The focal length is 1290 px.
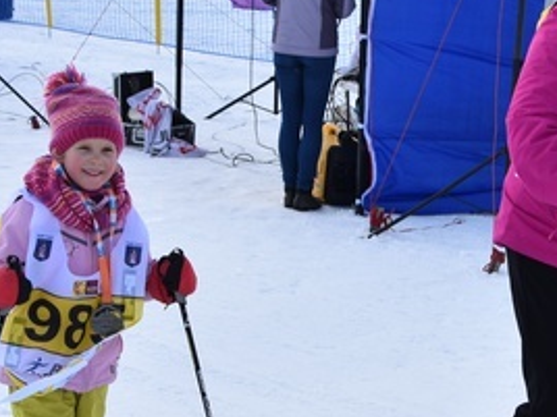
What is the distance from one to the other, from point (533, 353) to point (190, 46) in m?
15.4

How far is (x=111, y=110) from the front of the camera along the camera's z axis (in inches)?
125

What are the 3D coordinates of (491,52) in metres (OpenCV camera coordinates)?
(1.39, -1.02, 8.37)

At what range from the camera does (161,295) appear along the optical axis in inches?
126

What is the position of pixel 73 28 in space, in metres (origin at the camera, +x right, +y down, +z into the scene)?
(-2.92, -2.61, 19.65)

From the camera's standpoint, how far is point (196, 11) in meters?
20.1

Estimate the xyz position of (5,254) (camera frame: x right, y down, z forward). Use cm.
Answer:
(-61, 11, 307)

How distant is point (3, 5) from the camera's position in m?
19.9

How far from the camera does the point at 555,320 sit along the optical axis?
2.77 metres

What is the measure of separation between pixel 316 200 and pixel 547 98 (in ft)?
19.0

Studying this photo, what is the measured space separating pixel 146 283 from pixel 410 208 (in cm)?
530

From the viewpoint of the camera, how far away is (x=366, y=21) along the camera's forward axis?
8161 mm

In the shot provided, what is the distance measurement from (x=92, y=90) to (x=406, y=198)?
534cm

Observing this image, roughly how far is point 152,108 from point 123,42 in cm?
823

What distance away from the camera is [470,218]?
8333mm

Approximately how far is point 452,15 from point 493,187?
114 centimetres

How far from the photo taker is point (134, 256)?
3.16 m

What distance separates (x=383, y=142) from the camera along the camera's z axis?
27.2 feet
